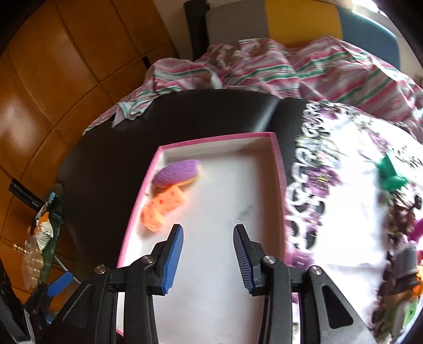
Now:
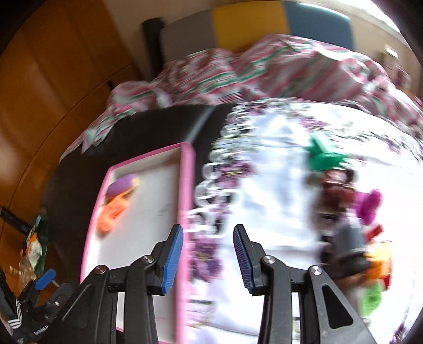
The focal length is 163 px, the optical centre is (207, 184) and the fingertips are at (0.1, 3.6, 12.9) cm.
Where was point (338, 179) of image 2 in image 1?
[407, 203]
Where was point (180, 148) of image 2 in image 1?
[270, 138]
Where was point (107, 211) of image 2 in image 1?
[156, 204]
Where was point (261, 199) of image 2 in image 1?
[347, 213]
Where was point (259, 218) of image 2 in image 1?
[345, 233]
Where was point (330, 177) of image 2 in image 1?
[401, 200]
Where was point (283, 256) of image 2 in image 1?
[355, 272]
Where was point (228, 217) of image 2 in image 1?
[320, 229]
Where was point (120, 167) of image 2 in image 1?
[173, 148]
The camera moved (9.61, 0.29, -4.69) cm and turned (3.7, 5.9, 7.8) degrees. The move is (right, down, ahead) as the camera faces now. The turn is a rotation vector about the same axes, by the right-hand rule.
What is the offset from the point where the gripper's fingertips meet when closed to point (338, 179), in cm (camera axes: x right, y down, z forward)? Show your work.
Match in image 1: (407, 203)
Lens distortion: too large to triangulate
Depth by eye: about 16.3 cm
Right of the camera: about 17.2 cm
Down from the camera: about -0.7 cm
Offset = (right, down, depth) - fingertips = (17.2, -0.7, 16.3) - (0.1, 3.6, 12.9) = (17.1, -4.3, 3.4) cm
If I closed now, would that point be between the fingertips? no
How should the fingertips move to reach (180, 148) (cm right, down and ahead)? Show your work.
Match in image 1: (270, 138)
Lens distortion: small
Corrected for the turn = (270, 138) rotated by (-3.7, -5.9, -7.8) degrees = (245, 144)
Disparity in x = 245 - 180 = 65 px
Pixels from centre = 245 - 207 = 38 px
Depth = (focal length * move right - pixels from centre * move ahead) / disparity = (163 * 9.61 - 38 * (-4.69)) / 65 = (1566.43 - (-178.22)) / 65 = 1744.65 / 65 = 26.8 cm
Right of the camera: about -4.6 cm
Down from the camera: about -6.3 cm
Offset = (right, down, depth) - fingertips = (-4.6, -6.3, 26.8) - (0.1, 3.6, 12.9) = (-4.7, -9.9, 13.9) cm
If I closed now, would that point be between the fingertips? no
